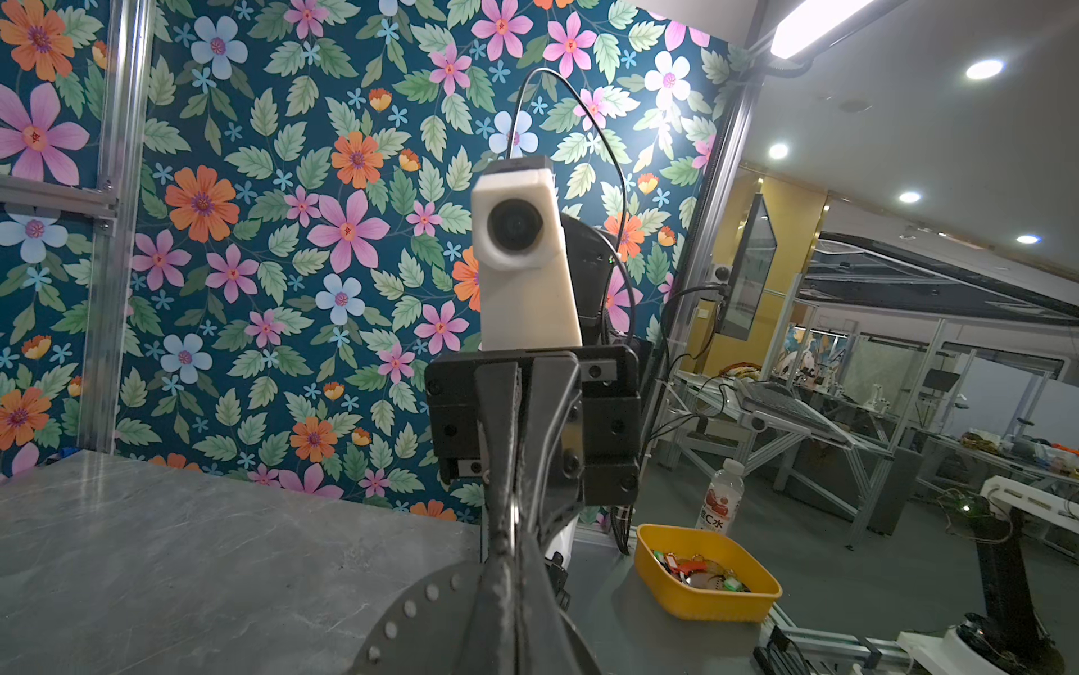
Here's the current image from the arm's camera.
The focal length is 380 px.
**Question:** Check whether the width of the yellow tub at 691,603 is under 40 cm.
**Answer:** yes

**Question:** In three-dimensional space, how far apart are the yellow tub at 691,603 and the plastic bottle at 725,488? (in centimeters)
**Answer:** 29.5

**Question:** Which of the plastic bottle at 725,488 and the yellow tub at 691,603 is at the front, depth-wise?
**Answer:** yellow tub

